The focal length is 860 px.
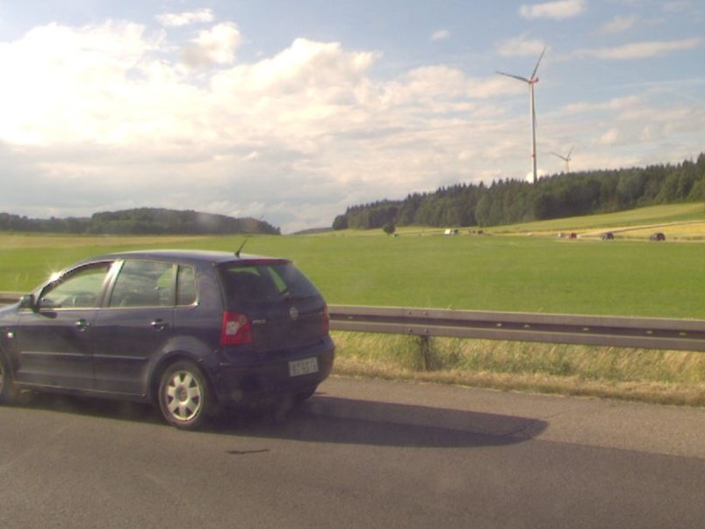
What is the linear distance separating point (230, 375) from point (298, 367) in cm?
64

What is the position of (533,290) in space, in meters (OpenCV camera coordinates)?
(10.17, 1.39, 47.92)

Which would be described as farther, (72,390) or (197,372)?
(72,390)

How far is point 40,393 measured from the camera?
9.04m

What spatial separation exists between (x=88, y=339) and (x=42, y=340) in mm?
596

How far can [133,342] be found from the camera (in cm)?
743

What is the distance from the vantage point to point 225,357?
698 centimetres

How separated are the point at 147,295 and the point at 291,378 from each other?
5.40ft

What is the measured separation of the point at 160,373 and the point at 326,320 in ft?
4.87

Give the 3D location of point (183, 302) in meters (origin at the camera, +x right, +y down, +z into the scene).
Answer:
(-1.62, 0.35, 8.46)

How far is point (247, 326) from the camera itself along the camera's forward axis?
7048 mm

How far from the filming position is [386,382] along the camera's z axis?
31.1 ft

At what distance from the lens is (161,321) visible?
737 centimetres

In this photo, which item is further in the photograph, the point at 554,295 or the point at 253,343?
the point at 554,295

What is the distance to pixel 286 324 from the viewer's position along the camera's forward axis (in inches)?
289

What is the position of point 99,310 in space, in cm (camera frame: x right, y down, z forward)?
(-218, 38, 766)

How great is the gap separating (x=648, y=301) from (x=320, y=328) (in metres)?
33.8

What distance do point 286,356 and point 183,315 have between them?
2.98ft

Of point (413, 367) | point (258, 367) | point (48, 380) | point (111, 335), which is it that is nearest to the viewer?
point (258, 367)

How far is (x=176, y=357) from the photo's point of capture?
7195 millimetres

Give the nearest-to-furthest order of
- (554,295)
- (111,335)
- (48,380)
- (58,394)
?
(111,335) < (48,380) < (58,394) < (554,295)

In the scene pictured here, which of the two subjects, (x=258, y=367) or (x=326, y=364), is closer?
(x=258, y=367)

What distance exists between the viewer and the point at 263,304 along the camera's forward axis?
283 inches
